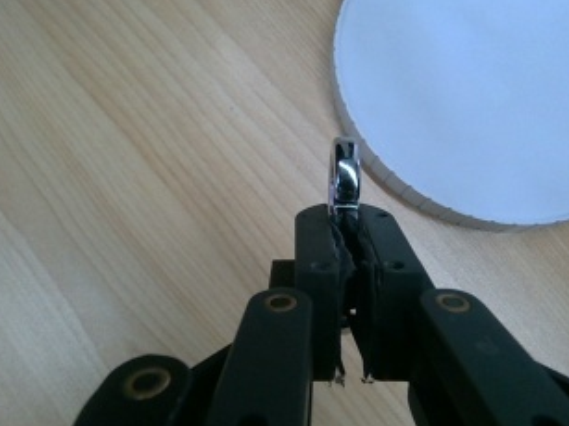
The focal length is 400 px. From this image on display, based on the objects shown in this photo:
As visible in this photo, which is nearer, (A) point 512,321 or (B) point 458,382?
(B) point 458,382

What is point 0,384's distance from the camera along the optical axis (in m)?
0.182

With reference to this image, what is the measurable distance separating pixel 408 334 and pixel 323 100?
152mm

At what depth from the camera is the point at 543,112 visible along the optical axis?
18.8cm

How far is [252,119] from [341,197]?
0.113 meters

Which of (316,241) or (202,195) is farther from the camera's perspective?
(202,195)

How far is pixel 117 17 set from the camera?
0.219 metres

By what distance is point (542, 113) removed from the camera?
0.188 meters

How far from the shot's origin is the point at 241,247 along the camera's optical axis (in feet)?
0.626

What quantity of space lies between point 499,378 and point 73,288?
18.7 cm

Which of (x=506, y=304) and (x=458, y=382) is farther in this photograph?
(x=506, y=304)

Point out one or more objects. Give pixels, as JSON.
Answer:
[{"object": "small shiny silver ring", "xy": [343, 176]}]

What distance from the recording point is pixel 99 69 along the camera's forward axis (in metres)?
0.213

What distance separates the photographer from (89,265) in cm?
19.2

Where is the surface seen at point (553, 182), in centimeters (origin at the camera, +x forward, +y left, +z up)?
(18.0, -12.5, 1.4)

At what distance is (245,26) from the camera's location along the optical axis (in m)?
0.216

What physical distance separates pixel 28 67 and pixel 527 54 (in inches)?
10.04

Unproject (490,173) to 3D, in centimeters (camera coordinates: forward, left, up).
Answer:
(18.1, -9.6, 1.8)
